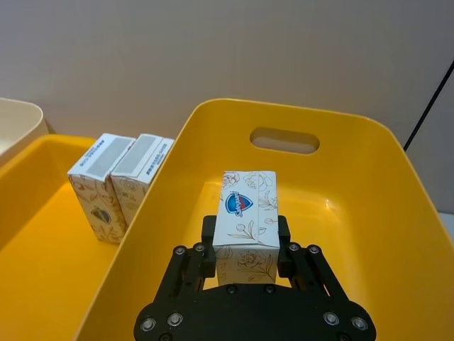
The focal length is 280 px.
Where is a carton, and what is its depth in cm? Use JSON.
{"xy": [246, 231], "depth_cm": 15.2}
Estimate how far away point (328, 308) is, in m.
0.113
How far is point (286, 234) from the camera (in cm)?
15.3
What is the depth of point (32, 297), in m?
0.251
